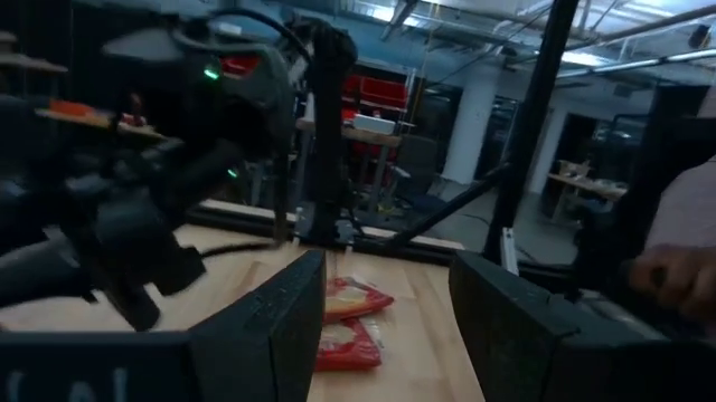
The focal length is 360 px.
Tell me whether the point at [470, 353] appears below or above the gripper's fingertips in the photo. below
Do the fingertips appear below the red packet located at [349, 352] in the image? no
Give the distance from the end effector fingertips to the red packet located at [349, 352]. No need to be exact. 34 cm
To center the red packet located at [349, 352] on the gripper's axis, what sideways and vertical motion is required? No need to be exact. left: 2 cm / down: 25 cm
